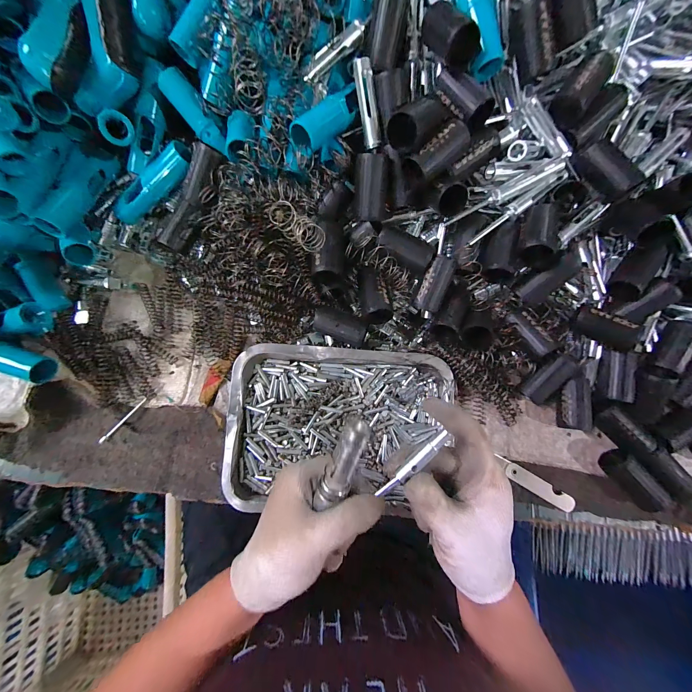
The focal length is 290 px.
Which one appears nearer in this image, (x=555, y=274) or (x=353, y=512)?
(x=353, y=512)

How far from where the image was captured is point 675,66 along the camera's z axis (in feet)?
1.021

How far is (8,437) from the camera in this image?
1.146ft

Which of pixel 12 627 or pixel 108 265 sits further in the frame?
pixel 12 627

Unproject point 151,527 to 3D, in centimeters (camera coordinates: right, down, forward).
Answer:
(-39.7, 37.1, 59.8)

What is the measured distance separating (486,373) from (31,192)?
54.4 cm

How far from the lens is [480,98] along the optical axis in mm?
287

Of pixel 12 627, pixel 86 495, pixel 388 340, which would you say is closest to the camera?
pixel 388 340

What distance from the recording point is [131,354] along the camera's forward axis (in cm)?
37.1

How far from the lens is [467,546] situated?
21.1cm

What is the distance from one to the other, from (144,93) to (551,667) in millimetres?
689

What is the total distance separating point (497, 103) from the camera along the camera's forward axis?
0.334 metres

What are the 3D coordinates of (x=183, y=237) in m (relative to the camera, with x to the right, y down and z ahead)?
(-0.183, -0.122, 0.328)

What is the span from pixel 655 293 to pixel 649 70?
0.238 m

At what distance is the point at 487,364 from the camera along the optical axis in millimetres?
367

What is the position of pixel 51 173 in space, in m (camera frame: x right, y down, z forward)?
(-0.326, -0.191, 0.323)

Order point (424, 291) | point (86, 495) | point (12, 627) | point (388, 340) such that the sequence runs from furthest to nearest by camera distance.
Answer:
1. point (12, 627)
2. point (86, 495)
3. point (388, 340)
4. point (424, 291)

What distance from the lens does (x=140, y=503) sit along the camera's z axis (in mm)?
570

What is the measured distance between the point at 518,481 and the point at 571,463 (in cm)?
7.1

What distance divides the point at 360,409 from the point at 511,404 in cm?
18.9

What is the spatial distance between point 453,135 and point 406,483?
0.313m

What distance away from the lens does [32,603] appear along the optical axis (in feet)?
2.309

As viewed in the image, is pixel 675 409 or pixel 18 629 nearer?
pixel 675 409
